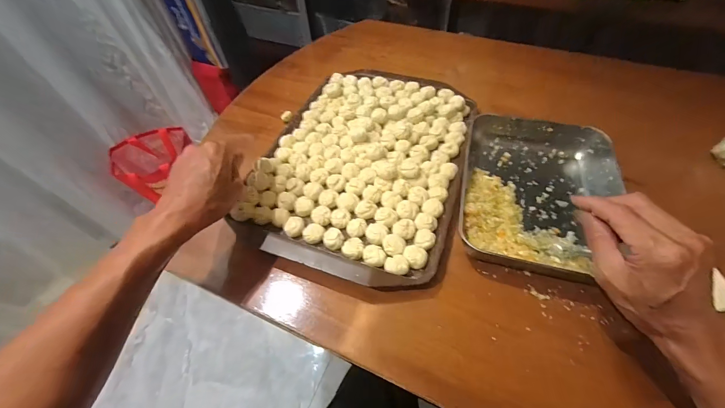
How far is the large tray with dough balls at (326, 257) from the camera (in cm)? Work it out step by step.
Endpoints: (396, 73), (326, 273)
Physical size ≈ 32.8 cm
Size in pixels = sqrt((396 - 326)^2 + (273 - 73)^2) = 212 px
Focal length ≈ 300 px
Depth = focal length * physical size / size in pixels = 300 * 32.8 / 212 = 46.4 cm
